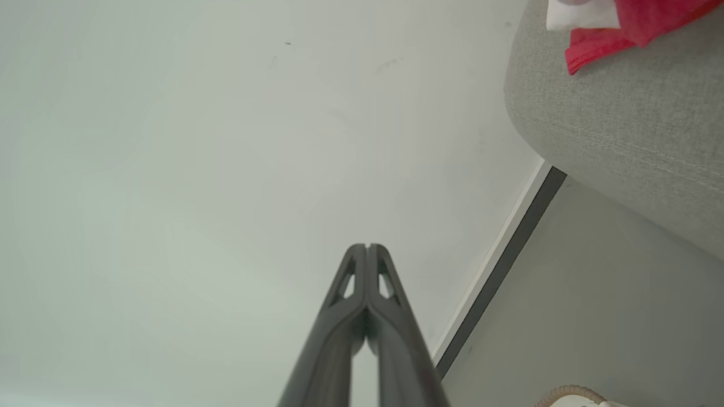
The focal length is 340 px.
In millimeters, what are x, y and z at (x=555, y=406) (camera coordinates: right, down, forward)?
(244, 257, 389)

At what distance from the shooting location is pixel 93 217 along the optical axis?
0.656 m

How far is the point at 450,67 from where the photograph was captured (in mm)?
592

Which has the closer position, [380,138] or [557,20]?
[557,20]

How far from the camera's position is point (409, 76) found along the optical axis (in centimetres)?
59.4

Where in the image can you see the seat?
(689, 110)

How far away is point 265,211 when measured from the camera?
0.673m

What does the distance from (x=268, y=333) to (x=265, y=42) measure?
0.621 metres

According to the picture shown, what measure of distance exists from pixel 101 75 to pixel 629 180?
28.80 inches

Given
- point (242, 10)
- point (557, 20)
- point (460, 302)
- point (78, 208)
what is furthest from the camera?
point (460, 302)

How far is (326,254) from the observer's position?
0.715 metres

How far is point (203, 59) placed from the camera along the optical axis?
56.9 cm

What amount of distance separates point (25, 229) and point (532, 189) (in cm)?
102.1

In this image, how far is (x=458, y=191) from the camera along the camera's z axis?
2.225 ft

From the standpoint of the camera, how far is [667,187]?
0.193 m

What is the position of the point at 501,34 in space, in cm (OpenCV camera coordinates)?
(23.3, -28.4, 57.7)

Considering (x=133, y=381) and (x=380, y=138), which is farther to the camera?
(x=133, y=381)

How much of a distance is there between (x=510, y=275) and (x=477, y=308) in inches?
4.41
